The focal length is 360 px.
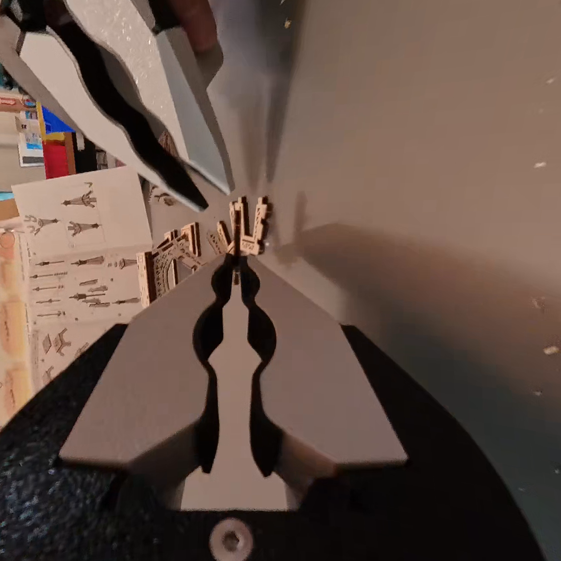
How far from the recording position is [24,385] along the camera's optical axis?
0.41 metres

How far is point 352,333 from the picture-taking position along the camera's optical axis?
9.7 cm

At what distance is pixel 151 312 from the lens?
9.7cm

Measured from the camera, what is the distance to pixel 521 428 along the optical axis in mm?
88

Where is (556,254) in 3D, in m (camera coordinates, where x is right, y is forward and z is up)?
(0.054, 0.081, 0.005)

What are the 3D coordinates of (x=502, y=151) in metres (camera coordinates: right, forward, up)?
(0.048, 0.088, 0.028)

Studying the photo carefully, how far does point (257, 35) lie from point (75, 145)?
1.84 meters

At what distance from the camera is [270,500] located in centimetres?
20.0

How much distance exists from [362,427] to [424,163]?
0.07m

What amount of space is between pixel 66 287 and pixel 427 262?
0.42 m

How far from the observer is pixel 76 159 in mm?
1654

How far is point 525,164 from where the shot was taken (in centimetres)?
8.4

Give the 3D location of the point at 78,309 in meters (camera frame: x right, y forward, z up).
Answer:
(-0.242, 0.395, -0.035)

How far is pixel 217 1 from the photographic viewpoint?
0.663 ft

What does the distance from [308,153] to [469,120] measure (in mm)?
63

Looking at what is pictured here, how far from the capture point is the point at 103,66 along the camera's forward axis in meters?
0.15

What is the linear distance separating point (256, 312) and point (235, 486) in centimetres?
19.9
